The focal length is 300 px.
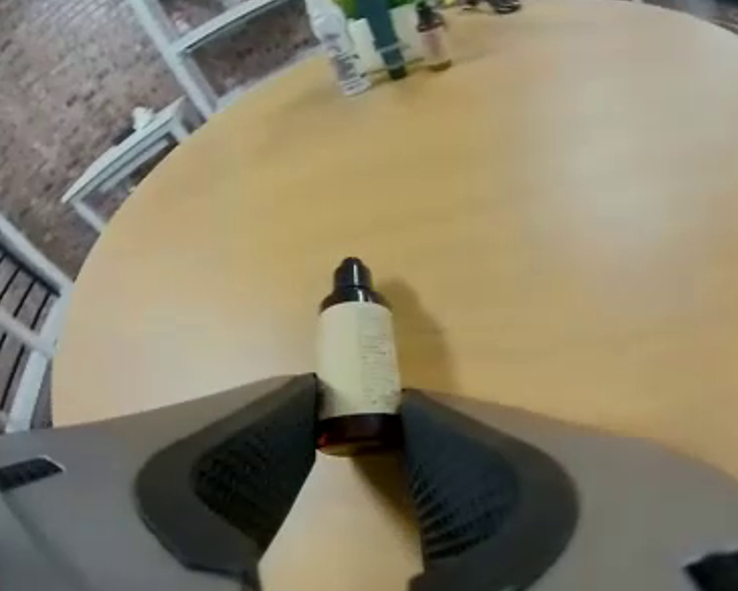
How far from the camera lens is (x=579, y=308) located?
0.384ft

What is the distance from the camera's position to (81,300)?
11.89 inches

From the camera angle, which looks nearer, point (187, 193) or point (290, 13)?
point (187, 193)

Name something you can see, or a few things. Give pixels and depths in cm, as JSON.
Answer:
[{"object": "bottle", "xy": [358, 357], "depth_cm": 11.3}, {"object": "table", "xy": [613, 211], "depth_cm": 13.1}]

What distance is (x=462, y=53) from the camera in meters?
0.317

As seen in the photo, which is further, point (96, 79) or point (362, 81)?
point (96, 79)

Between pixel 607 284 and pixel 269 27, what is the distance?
2408 mm

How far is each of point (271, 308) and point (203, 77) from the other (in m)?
2.308

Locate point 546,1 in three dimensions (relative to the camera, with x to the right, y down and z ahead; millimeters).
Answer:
(368, -562, 377)

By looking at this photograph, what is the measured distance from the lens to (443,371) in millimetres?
126

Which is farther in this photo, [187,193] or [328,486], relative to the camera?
[187,193]

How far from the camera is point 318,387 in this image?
0.371 ft

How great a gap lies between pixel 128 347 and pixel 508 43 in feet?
1.782

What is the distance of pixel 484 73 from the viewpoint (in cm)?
26.3

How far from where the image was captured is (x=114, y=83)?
1375 millimetres

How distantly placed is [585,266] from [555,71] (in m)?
0.242

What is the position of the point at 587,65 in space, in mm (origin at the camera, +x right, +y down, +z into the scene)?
(225, -217, 211)

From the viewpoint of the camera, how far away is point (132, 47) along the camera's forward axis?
1258mm
